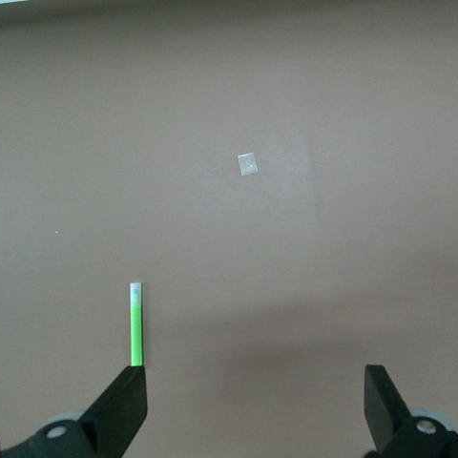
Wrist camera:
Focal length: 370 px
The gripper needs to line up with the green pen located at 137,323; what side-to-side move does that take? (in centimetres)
left 20.3 centimetres
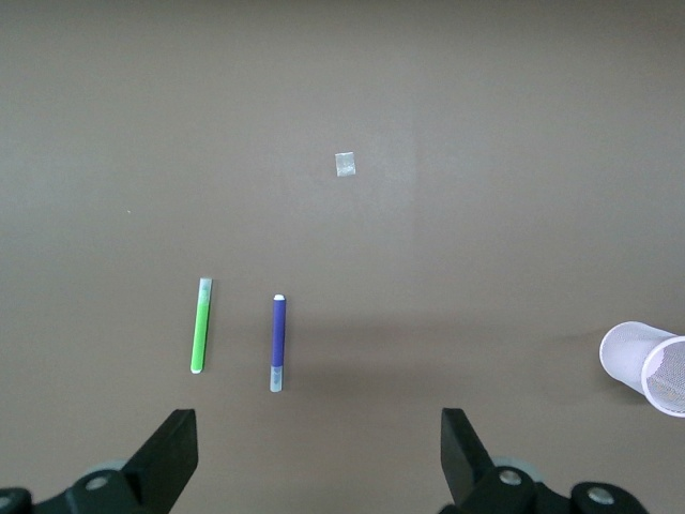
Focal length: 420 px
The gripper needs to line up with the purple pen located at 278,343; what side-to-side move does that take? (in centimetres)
left 8.2 centimetres
